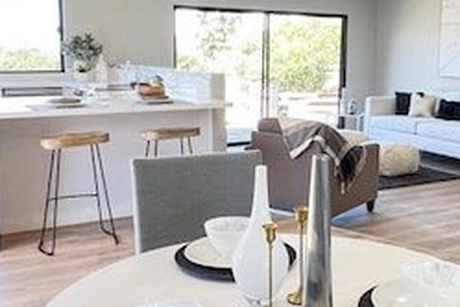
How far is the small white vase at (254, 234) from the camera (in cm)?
127.0
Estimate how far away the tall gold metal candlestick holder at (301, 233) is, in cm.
135.2
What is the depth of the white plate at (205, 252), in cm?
158.0
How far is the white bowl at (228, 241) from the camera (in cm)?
146.3
